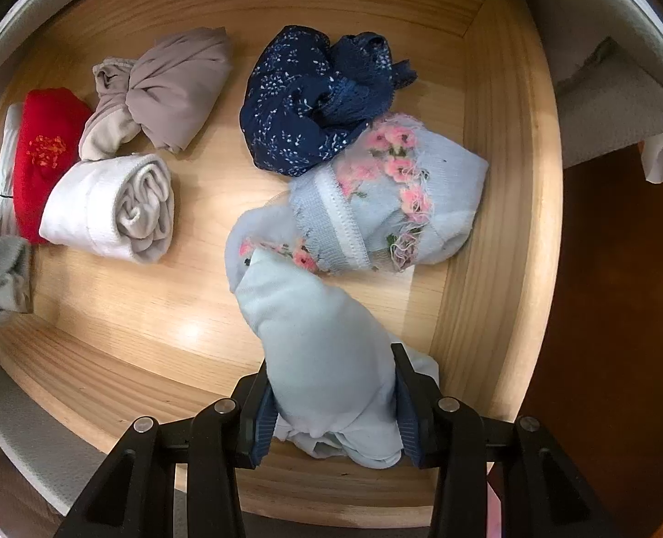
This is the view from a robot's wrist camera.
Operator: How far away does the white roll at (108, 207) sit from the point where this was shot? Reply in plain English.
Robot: The z-distance from the camera to the white roll at (108, 207) is 9.4 cm.
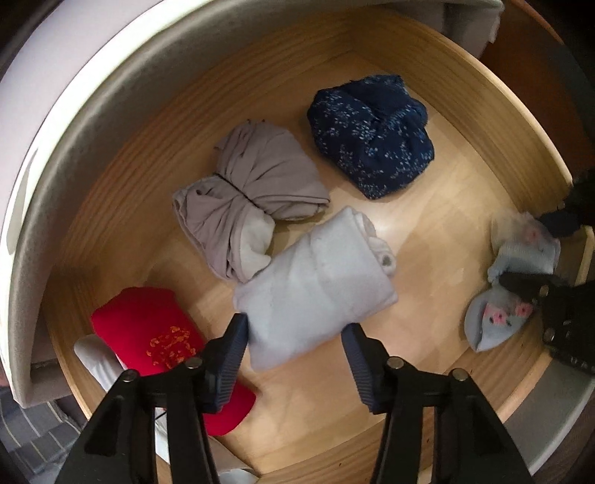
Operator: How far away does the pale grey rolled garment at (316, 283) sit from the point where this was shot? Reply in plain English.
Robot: The z-distance from the camera to the pale grey rolled garment at (316, 283) is 11.7 cm.
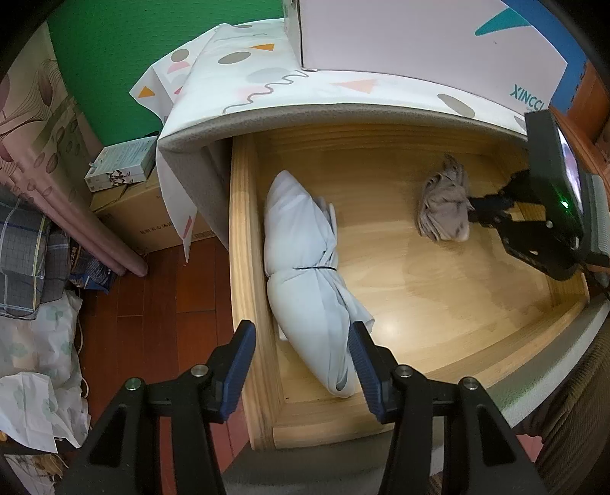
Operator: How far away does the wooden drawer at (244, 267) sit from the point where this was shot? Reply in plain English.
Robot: The z-distance from the camera to the wooden drawer at (244, 267) is 13.9 cm.
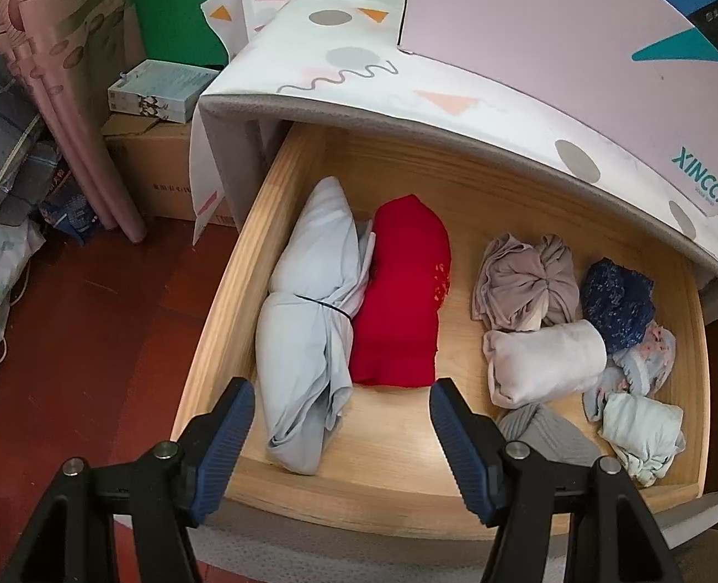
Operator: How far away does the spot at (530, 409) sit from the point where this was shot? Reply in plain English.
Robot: The z-distance from the camera to the spot at (530, 409) is 18.6 cm.
